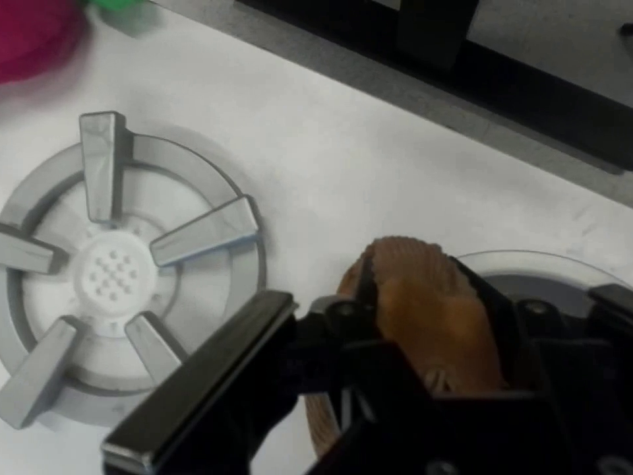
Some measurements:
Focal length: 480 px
Give me the depth of pixel 415,83. 73.6 centimeters
Give me the depth of pixel 180,75. 25.5 centimeters
Give me the depth of pixel 550,146. 70.4 centimeters
Give me the depth of pixel 537,364. 9.4 centimeters
Give me the depth of pixel 194,423. 8.1 centimeters
